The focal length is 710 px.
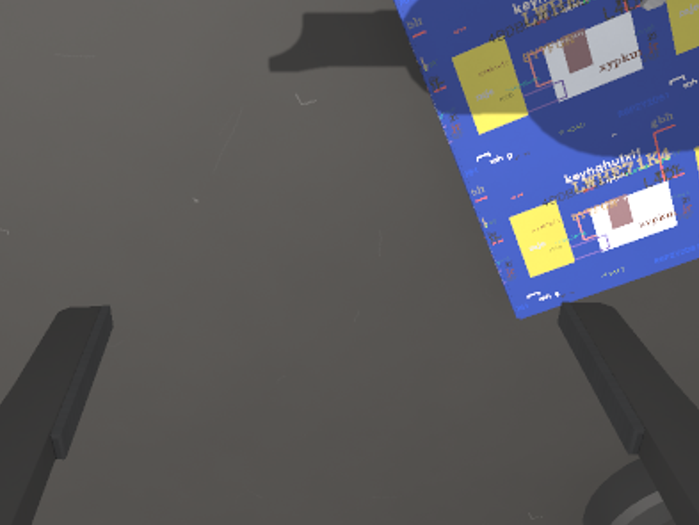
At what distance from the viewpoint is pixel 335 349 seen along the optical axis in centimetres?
28.1

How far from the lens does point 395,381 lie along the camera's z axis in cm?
29.3

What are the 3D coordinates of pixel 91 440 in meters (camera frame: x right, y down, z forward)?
(-0.109, 0.075, 0.300)

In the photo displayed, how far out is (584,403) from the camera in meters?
0.307

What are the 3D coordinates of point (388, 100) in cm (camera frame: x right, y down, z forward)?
(1.2, -5.1, 22.3)

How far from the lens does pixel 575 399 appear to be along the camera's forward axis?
30.5 centimetres

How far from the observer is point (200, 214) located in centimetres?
24.1

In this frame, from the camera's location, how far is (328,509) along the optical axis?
0.335 meters

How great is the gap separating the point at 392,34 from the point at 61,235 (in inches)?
5.19

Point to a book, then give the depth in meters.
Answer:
(564, 40), 0.205 meters

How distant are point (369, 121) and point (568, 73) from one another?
6.1cm

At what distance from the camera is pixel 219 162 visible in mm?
231

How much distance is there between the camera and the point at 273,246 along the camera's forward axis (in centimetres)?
25.1
